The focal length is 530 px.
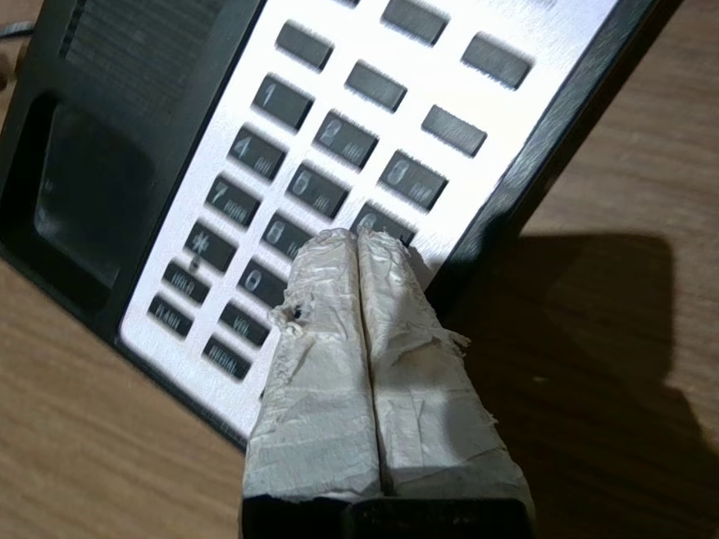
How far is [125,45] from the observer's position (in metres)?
0.149

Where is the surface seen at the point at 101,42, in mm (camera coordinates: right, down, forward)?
(-78, -68, 151)

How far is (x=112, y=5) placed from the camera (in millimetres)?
149

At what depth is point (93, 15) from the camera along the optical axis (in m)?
0.151

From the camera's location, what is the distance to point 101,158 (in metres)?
0.157

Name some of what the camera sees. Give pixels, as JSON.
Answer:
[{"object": "keys", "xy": [306, 190]}]

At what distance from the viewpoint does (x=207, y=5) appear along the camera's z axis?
0.464ft

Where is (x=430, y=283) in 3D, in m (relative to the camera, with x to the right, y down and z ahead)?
(0.016, 0.003, 0.130)

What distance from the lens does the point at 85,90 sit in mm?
154

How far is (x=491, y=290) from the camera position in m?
0.153

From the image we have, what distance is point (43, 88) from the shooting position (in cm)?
15.6
